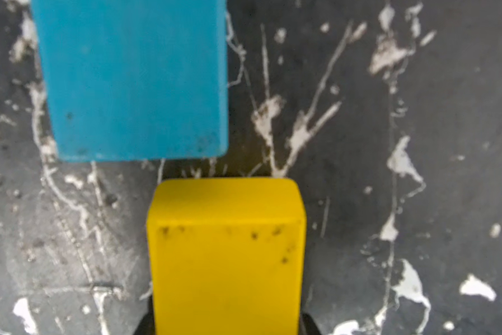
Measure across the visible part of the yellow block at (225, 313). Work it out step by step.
Actual span: about 2.6 cm
Opposite edges: (154, 313), (299, 313)
Apparent span = 299 - 154 = 145 px
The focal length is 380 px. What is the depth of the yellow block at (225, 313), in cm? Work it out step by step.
Distance = focal length * actual span / apparent span = 380 * 2.6 / 145 = 6.8 cm
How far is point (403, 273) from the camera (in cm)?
9.3
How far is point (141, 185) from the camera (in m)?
0.08
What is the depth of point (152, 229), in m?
0.06
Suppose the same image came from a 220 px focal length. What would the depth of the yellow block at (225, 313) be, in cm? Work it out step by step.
Distance = focal length * actual span / apparent span = 220 * 2.6 / 145 = 3.9 cm
